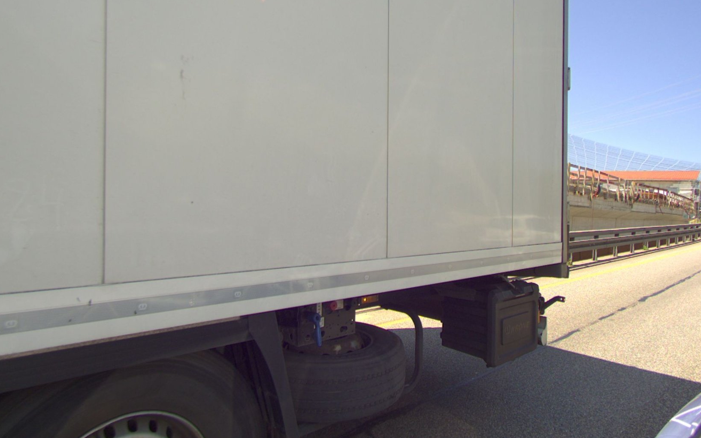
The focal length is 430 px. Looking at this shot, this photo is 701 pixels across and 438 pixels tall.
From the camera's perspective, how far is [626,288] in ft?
27.8

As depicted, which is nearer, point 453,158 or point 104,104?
point 104,104

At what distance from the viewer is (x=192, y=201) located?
4.79 feet

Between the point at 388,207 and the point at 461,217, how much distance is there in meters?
0.85

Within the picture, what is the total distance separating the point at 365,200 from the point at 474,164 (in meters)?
1.11

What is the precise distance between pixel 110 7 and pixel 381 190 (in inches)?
43.4

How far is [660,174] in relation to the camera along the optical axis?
76042 millimetres

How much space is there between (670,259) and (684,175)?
247 ft

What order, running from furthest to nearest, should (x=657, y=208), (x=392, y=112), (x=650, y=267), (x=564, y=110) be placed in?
(x=657, y=208)
(x=650, y=267)
(x=564, y=110)
(x=392, y=112)

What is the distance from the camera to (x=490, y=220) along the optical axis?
2666mm

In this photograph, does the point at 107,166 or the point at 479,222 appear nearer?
the point at 107,166

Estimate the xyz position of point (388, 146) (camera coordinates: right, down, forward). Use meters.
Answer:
(0.16, -0.30, 1.78)

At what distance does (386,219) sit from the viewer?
2.07 metres

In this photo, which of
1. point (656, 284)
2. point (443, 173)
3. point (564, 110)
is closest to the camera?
point (443, 173)

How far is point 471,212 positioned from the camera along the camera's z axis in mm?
2522

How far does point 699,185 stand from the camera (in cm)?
7259

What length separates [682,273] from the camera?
10681 mm

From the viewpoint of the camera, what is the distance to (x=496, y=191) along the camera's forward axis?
2.73 metres

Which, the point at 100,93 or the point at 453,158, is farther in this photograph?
the point at 453,158

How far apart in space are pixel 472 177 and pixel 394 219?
704 mm

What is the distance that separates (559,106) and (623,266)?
10.7 metres

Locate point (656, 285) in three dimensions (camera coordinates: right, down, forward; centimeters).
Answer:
(626, 132, 885)

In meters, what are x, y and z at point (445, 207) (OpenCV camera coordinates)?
(0.51, -0.06, 2.26)
